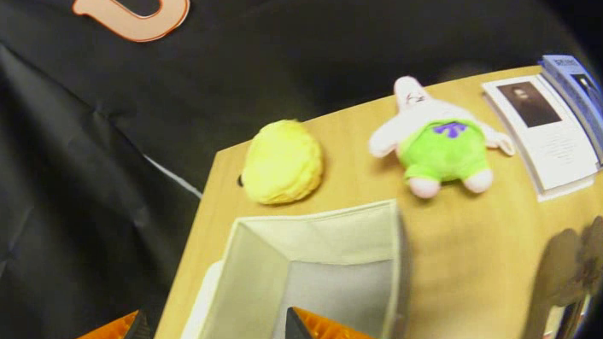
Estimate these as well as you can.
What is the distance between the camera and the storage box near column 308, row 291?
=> About 39.0 centimeters.
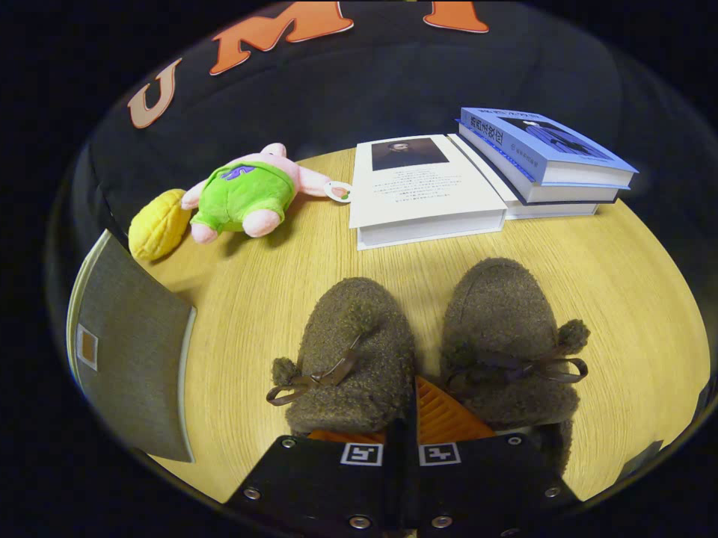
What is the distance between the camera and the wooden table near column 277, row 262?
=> About 29.9 centimeters.
